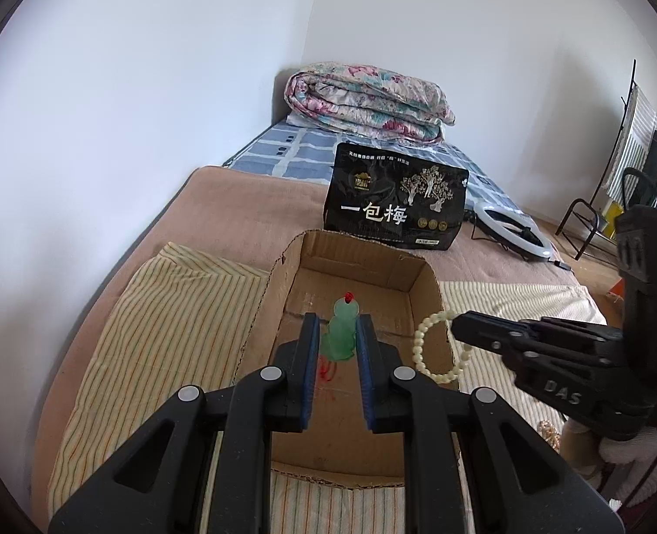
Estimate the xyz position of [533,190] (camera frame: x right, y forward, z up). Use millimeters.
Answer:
(1600, 1587, 575)

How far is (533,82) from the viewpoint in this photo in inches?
41.62

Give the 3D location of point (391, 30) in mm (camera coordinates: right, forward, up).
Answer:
(347, 1036, 1322)

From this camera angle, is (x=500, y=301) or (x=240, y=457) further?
(x=500, y=301)

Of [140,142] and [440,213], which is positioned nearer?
[140,142]

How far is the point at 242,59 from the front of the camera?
536 mm

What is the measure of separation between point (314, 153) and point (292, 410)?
2.675 ft

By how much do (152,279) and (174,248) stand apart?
0.191 feet

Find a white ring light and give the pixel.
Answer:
(513, 229)

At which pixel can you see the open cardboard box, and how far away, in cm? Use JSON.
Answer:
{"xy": [360, 284], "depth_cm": 35.0}

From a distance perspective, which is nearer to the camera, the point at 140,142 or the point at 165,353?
the point at 165,353

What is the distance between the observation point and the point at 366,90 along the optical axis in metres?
0.92

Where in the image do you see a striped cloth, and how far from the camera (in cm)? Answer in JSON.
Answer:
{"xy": [160, 327], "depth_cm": 24.8}

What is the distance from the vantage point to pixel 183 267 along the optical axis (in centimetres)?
31.8

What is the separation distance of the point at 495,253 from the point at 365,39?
1390 millimetres

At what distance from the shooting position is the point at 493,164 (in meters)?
1.52

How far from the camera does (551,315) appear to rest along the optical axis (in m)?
0.36

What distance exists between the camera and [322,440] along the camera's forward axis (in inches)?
7.74

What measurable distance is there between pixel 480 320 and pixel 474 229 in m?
0.49

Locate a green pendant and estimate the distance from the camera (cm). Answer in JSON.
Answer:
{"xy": [341, 335], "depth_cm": 12.8}

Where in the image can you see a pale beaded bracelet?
(440,345)

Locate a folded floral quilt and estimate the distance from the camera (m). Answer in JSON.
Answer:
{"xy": [365, 98], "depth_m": 0.948}

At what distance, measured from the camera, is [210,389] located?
21.7 cm
